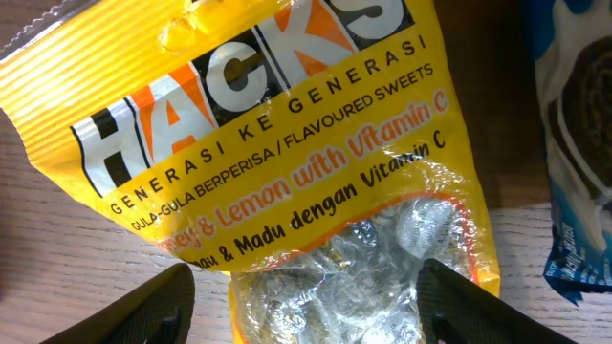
If the blue Oreo pack seen at (572,267) swapped spots with whatever lies at the centre of the frame, would the centre item head left or right?
a: right
b: left
a
When shrinking the frame from the right edge only, which survives the crop longest, the blue Oreo pack seen at (572,267) or the yellow packet seen at (243,122)?
a: the blue Oreo pack
b: the yellow packet
b
